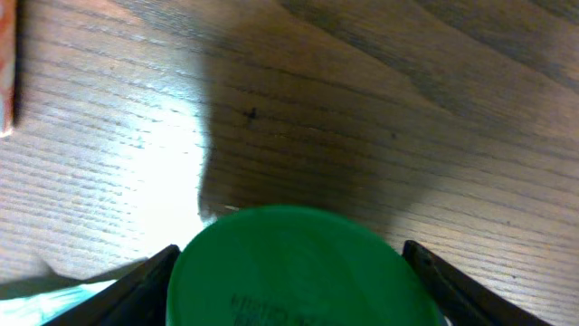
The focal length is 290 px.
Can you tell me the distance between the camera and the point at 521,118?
3.68 inches

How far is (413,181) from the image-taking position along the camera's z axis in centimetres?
10.3

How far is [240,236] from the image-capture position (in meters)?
0.078

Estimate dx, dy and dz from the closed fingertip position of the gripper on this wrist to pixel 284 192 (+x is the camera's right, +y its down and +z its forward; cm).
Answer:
(-0.1, -2.4, 1.0)

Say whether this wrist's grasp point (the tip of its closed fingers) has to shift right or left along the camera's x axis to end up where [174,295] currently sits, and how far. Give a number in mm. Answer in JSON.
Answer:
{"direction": "left", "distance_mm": 26}

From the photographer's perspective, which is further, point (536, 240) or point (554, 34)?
point (536, 240)

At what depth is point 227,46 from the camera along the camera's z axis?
85mm

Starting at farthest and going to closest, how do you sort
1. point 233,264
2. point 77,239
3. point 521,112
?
point 77,239 → point 521,112 → point 233,264

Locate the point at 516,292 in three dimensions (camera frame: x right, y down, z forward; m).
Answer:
(0.098, 0.056, 0.124)

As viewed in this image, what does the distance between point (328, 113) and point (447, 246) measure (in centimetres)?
7.3

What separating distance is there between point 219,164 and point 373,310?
6.3 cm

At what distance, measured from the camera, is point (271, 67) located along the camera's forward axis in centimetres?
8.7

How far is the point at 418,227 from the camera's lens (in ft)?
0.363

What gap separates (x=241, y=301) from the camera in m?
0.066

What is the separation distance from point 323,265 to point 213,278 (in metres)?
0.027

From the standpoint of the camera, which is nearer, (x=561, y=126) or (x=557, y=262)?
(x=561, y=126)

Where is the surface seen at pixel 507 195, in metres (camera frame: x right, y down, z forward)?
(0.080, 0.012, 0.105)

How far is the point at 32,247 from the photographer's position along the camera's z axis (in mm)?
115

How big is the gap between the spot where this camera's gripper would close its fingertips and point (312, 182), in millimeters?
30

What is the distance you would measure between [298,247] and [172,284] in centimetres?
3.2

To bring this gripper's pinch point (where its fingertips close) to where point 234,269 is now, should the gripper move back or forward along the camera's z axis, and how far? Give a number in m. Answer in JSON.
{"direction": "back", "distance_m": 0.023}

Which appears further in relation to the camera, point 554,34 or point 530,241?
point 530,241

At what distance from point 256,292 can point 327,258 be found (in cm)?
2.0

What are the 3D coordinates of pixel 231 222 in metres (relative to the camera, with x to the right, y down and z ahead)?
(-0.015, 0.017, 0.081)

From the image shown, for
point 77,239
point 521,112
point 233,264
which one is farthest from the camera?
point 77,239

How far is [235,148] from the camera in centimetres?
9.8

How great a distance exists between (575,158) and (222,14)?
0.125 m
